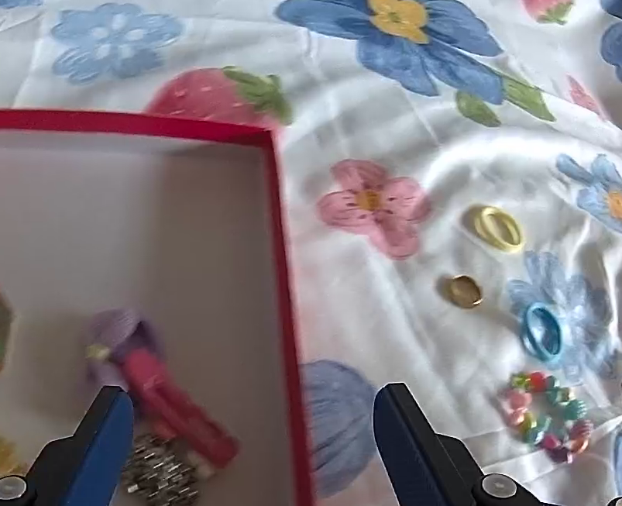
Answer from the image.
Measured from the camera, the spot at pixel (575,411) is 25 centimetres away.
The range from the camera to the spot at pixel (252,316) is 23 centimetres.
The spot at pixel (262,254) and the spot at pixel (112,148) are 11 centimetres apart.
The spot at pixel (262,254) appears at a camera distance of 25 centimetres.
